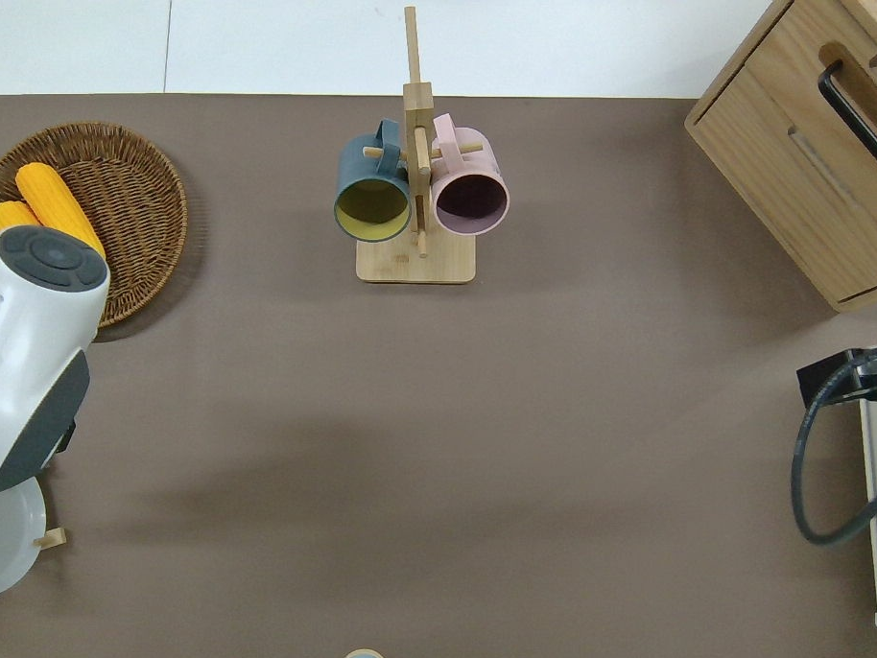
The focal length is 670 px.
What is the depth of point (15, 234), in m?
0.44
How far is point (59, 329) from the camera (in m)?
0.44
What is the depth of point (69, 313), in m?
0.44
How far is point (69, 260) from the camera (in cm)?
45.0
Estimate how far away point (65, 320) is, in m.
0.44
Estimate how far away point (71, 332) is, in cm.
44.8
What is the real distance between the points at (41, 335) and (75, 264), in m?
0.06
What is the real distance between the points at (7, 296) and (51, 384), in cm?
6.1
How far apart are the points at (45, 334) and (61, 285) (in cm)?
3.3
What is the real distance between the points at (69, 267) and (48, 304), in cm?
3.2
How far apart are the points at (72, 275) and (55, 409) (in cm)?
8.9
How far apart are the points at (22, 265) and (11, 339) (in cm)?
4.8
